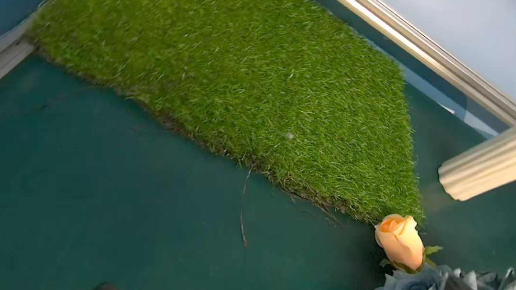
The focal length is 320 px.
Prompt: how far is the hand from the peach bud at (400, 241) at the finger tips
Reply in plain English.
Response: From the fingertips, the distance to the peach bud at (400, 241) comes to 28.1 cm.

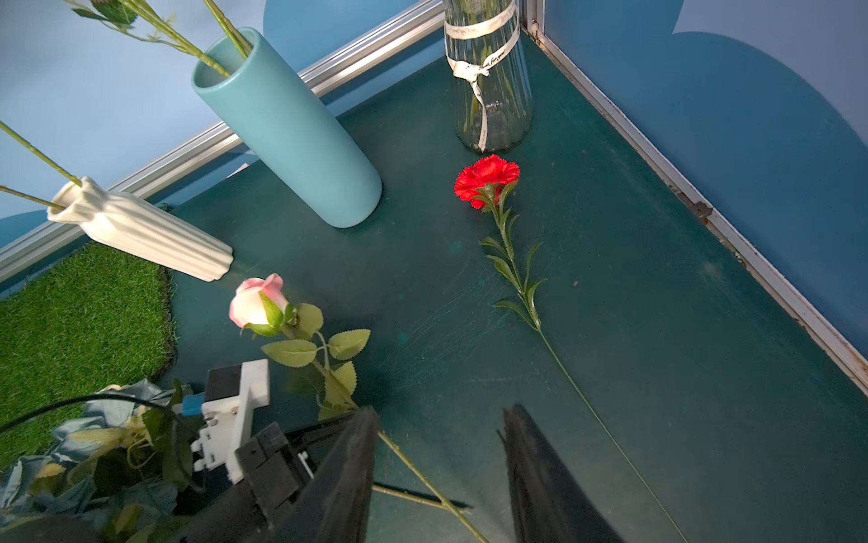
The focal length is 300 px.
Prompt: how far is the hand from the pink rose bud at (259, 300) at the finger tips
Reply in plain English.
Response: From the fingertips, the distance to the pink rose bud at (259, 300) comes to 28.6 cm.

